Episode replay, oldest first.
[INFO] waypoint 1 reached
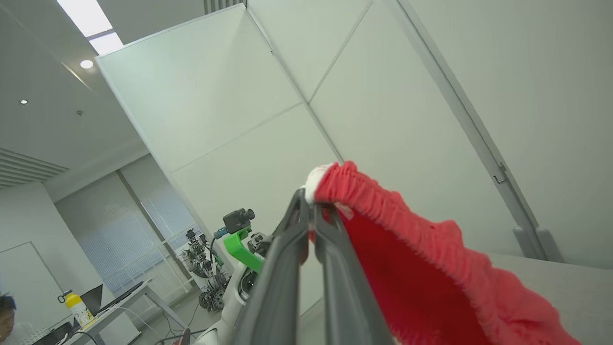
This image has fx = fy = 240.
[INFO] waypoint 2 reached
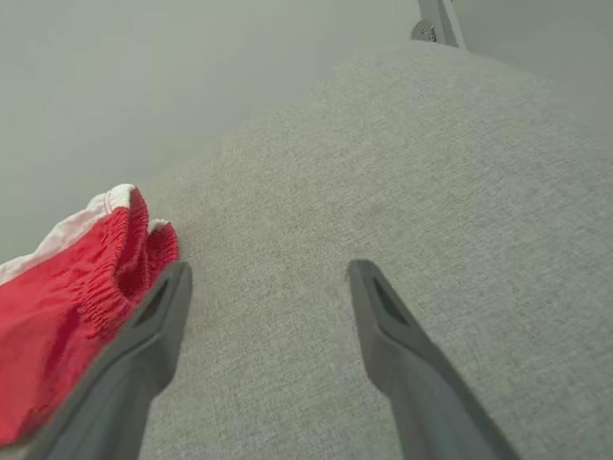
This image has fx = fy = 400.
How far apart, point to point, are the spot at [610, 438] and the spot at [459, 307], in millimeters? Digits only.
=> 60
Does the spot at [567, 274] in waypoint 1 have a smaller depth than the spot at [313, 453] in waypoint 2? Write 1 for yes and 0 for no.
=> 0
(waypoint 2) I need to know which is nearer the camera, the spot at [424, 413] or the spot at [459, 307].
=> spot at [424, 413]
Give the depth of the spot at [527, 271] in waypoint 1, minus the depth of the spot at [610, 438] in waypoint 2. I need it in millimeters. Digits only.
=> 319
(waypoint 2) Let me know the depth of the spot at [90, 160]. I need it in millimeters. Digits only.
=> 629
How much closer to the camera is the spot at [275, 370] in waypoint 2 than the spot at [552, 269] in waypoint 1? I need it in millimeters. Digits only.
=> 238
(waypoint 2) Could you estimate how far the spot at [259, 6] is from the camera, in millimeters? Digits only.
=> 564
